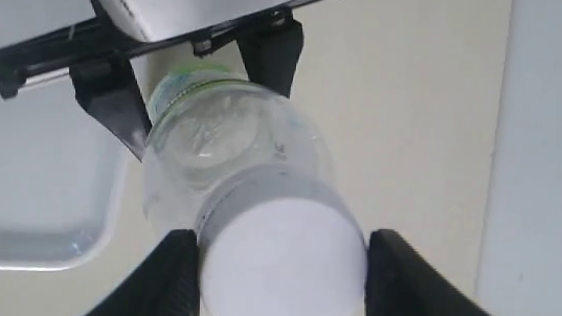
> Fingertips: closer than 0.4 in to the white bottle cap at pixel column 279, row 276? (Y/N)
N
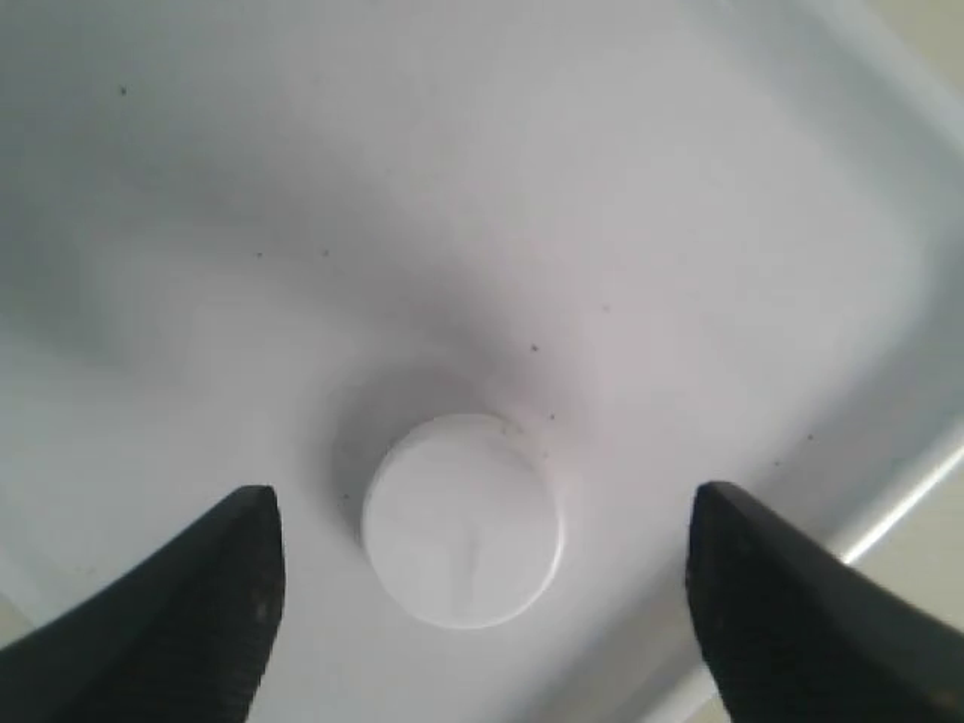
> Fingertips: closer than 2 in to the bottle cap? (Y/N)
Y
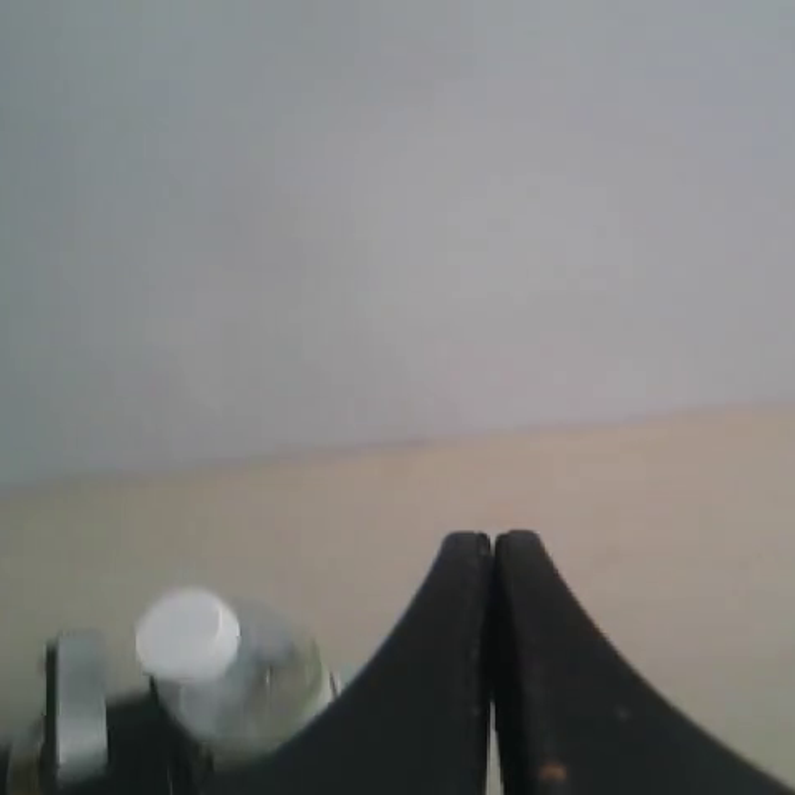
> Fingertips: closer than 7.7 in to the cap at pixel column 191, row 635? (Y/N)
N
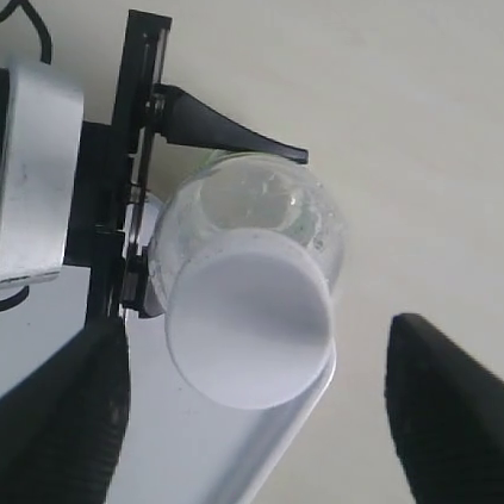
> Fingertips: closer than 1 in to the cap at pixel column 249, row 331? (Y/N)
Y
